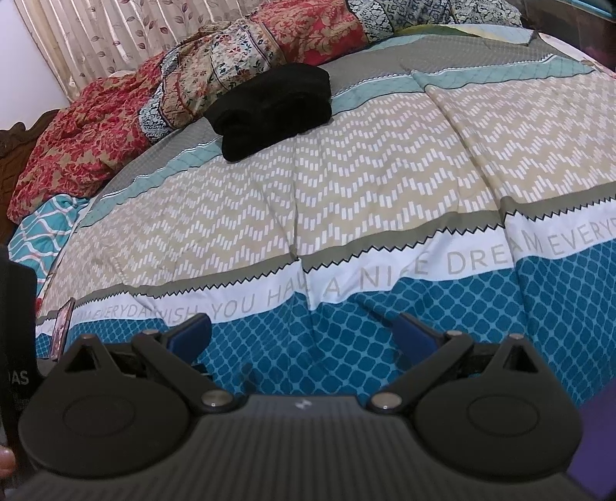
Q: For this image, determine the depth of the spot at pixel (79, 255). (in inches)
A: 19.6
Q: For this image, determine the depth of the spot at pixel (340, 207). (in inches)
A: 11.2
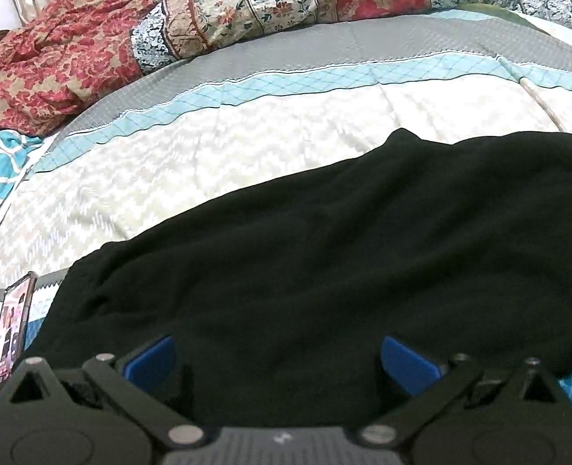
Q: For this image, determine the depth of the spot at pixel (421, 27). (in inches)
A: 19.7
Q: For this image, determine the depth of the spot at pixel (270, 16). (in inches)
A: 21.7
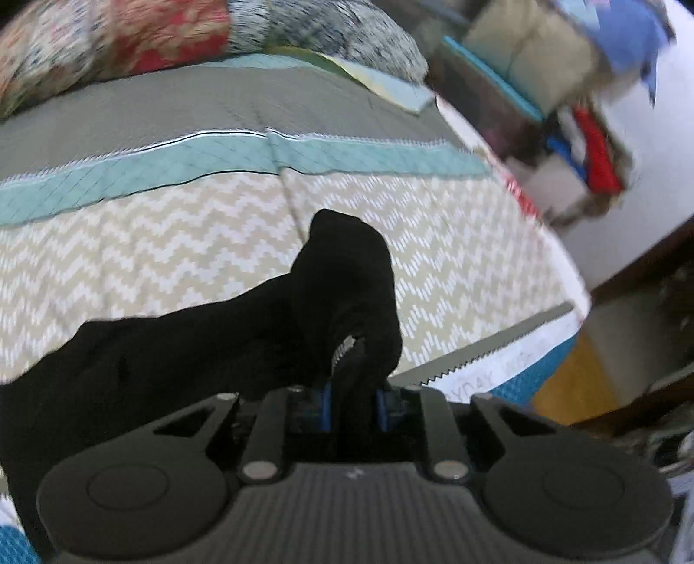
Q: For this image, determine the depth of the spot at pixel (550, 119). (in inches)
A: 21.9
Q: For this image, determine the depth of the spot at pixel (522, 287). (in inches)
A: 17.1
